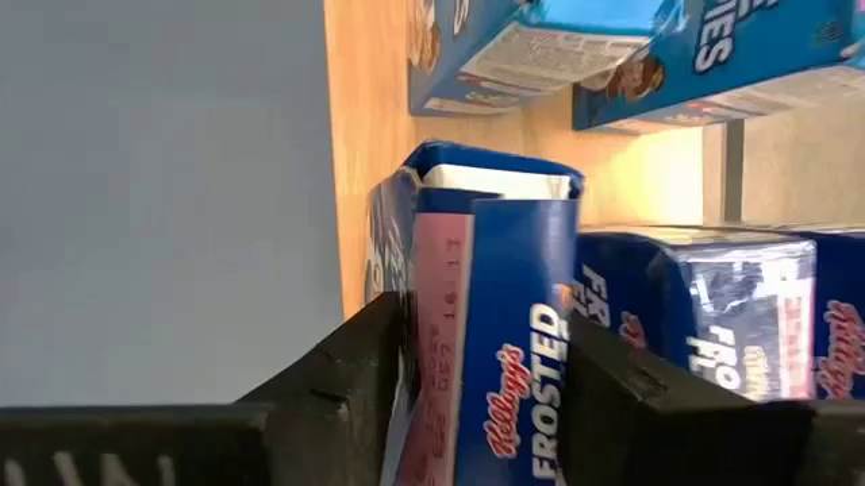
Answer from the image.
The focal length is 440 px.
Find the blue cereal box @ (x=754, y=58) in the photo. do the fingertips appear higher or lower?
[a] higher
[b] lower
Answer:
b
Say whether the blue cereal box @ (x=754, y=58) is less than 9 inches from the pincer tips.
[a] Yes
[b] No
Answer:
a
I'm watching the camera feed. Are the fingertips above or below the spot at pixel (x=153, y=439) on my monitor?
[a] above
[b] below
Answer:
a
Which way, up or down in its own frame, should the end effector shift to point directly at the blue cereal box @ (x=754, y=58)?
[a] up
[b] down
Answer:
a
